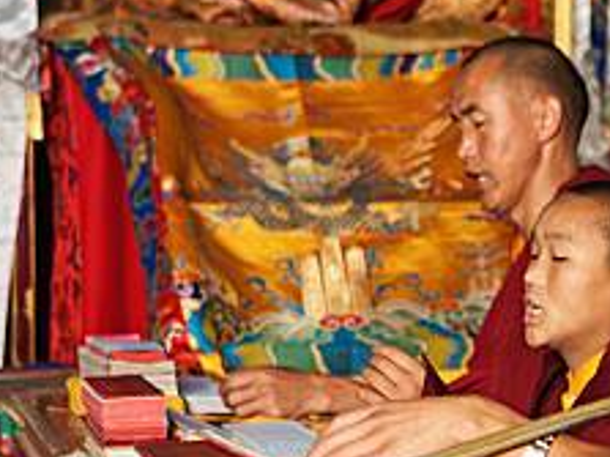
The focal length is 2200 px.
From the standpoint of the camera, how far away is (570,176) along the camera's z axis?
13.7 feet

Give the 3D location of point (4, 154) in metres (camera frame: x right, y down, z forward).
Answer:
(-0.82, -0.20, 6.17)

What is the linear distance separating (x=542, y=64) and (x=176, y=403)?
1.15 m

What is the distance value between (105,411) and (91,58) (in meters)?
2.82

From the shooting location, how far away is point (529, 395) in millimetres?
3599

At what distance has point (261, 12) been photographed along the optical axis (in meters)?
6.41

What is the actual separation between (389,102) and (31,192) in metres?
1.02

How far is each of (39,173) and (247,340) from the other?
1.21 meters

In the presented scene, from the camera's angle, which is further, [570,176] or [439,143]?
[439,143]

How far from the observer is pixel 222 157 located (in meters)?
5.88

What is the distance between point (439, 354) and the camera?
17.2 ft

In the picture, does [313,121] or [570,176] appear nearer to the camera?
[570,176]

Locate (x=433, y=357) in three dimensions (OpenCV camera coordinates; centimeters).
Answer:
(31, 31, 525)

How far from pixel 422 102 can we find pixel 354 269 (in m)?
0.64

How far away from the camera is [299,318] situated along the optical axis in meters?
5.40

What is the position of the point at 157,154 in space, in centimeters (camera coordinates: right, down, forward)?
(-37, -19, 561)

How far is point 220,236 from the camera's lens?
5629mm

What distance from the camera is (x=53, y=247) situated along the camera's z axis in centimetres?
624

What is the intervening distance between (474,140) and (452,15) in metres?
2.38

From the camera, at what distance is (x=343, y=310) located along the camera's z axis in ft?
18.3
